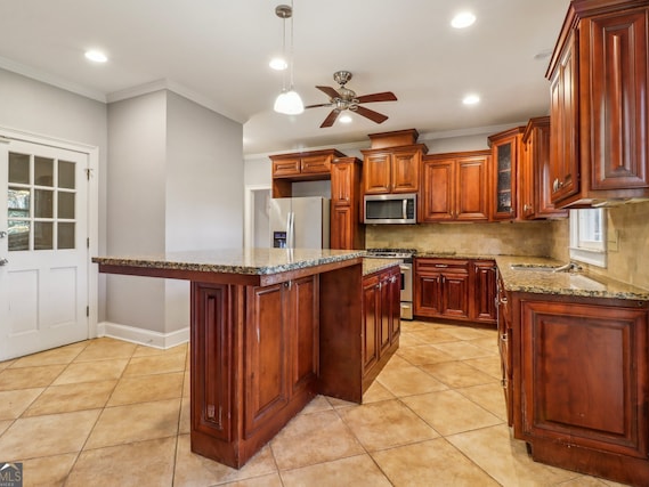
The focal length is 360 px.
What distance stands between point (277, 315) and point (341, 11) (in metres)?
2.01

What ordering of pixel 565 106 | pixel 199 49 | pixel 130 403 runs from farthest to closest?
pixel 199 49 > pixel 130 403 > pixel 565 106

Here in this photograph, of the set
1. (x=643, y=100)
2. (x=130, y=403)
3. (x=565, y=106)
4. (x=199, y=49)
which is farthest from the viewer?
(x=199, y=49)

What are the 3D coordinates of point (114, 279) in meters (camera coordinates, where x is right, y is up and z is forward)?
(-2.24, -0.39, 3.72)

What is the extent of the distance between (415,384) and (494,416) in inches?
23.1

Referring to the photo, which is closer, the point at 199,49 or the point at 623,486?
the point at 623,486

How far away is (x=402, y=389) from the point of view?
8.49ft

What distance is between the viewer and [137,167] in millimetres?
3555

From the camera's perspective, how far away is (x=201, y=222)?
3840 mm

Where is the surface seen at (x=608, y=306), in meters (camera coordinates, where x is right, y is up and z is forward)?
(1.29, -0.29, 1.65)

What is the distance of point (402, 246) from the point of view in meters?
5.28

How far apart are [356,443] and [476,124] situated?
167 inches

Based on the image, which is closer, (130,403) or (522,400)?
(522,400)

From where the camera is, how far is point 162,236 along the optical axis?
11.2ft

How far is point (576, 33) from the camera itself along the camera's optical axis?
1696 millimetres

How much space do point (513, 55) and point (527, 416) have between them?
2.72m

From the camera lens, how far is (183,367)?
2.93m

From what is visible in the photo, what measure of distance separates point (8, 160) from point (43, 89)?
76cm

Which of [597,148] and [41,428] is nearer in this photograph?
[597,148]

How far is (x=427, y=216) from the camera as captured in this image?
15.7ft

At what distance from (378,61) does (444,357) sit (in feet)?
8.79

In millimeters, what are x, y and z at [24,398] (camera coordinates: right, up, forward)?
(-2013, -1040, 2327)

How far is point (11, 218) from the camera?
3050mm
